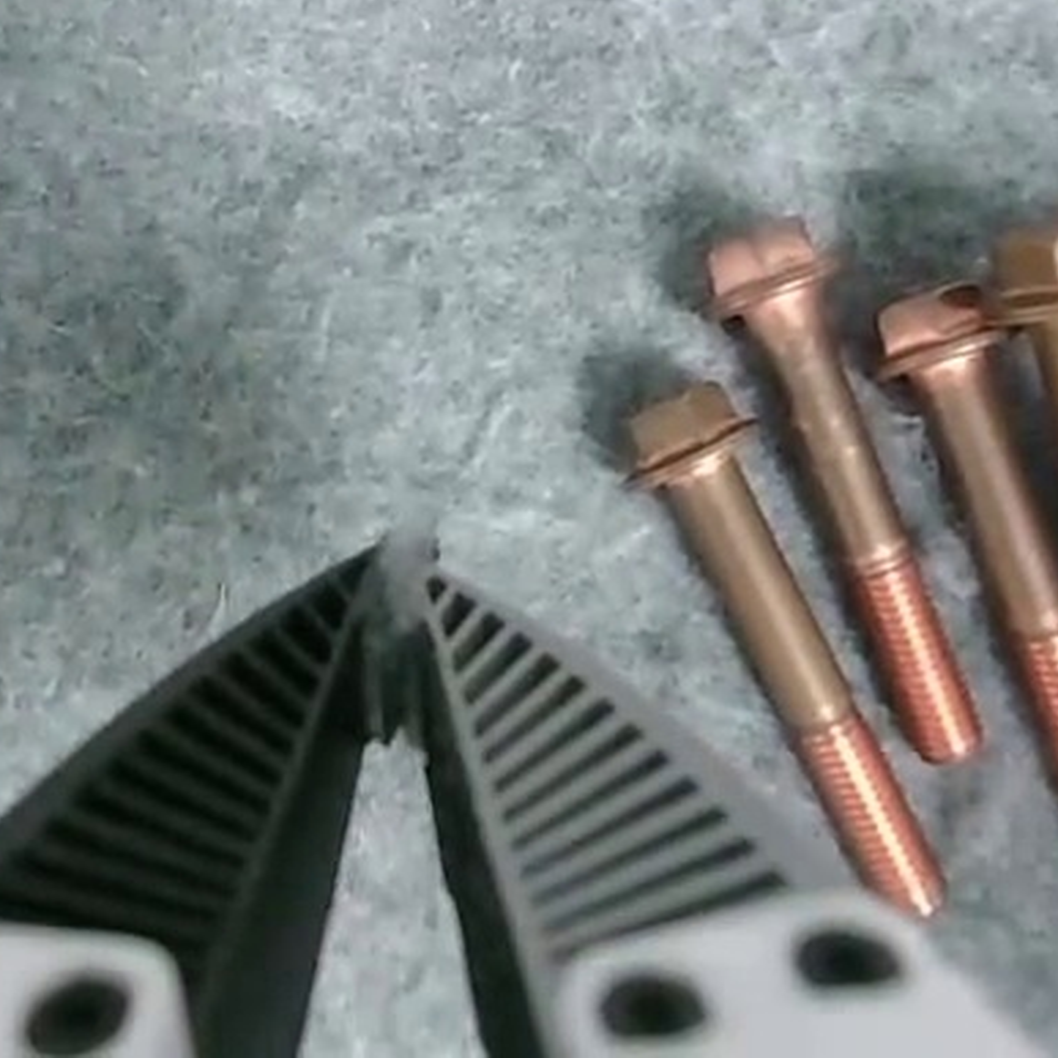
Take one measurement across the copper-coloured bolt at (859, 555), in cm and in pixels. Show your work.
Physical size ≈ 7.3 cm
Edge pixels: (757, 231), (922, 756)
Apparent size = √((922 - 757)² + (756 - 231)²) = 550 px
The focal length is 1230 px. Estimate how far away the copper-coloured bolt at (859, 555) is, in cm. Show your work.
Distance from the camera = focal length × physical size / apparent size = 1230 × 7.3 / 550 = 16.3 cm
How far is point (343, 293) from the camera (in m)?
0.182
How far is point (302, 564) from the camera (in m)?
0.177
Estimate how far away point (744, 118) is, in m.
0.181
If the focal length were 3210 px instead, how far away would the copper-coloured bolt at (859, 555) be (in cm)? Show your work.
Distance from the camera = focal length × physical size / apparent size = 3210 × 7.3 / 550 = 42.6 cm
